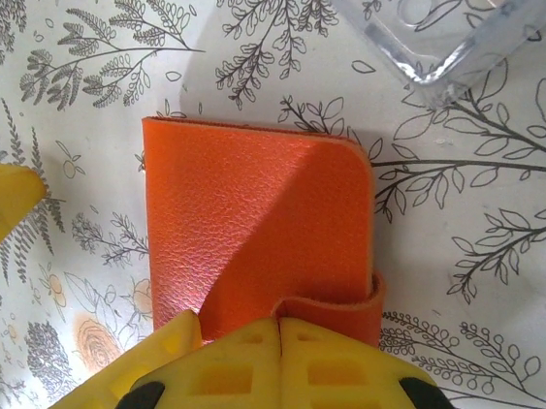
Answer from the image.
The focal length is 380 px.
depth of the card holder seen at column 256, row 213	3.7 inches
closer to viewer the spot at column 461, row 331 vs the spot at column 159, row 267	the spot at column 461, row 331
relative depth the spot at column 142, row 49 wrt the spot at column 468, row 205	1.7 inches
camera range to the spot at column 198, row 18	4.2 inches
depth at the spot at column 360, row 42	3.3 inches
